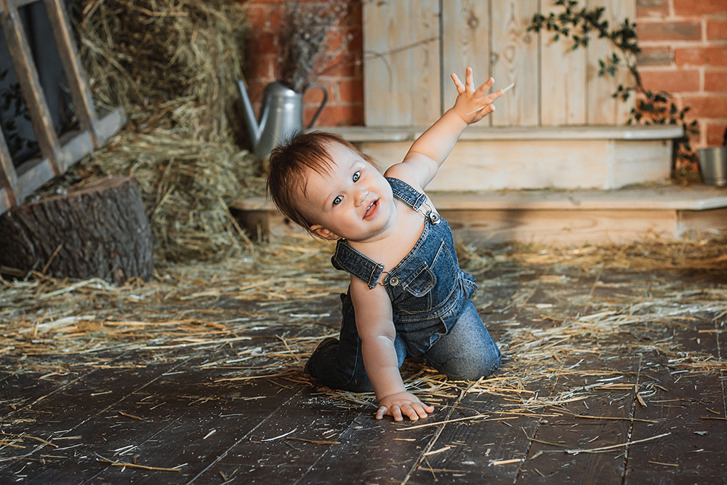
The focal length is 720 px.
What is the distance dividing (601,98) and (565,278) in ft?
4.16

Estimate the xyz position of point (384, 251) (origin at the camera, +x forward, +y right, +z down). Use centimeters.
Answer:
(164, 5, 2)

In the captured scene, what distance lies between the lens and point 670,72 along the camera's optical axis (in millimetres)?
3627

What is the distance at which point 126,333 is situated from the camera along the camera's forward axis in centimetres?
228

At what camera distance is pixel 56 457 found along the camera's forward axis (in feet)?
4.58

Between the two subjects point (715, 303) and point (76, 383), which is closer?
point (76, 383)

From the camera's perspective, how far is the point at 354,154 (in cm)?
156

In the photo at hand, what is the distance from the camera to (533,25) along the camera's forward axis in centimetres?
359

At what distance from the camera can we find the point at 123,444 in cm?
144

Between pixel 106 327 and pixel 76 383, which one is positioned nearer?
pixel 76 383

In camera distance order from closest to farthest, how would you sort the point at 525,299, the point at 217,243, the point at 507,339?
the point at 507,339
the point at 525,299
the point at 217,243

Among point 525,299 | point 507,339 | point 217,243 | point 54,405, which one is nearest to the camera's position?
point 54,405

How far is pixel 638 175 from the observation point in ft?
11.6

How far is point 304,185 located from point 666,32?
282cm

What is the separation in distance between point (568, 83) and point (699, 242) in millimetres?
1027

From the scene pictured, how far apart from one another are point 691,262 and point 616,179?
0.70 meters

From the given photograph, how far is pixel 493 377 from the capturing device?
5.70ft

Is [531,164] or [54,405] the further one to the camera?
[531,164]

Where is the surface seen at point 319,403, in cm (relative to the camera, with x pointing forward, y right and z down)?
(163, -10, 37)

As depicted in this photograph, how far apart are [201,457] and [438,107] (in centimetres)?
270

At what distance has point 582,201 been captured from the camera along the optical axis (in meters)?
3.15

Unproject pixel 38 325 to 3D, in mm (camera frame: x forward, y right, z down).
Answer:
(2346, -1060, 271)
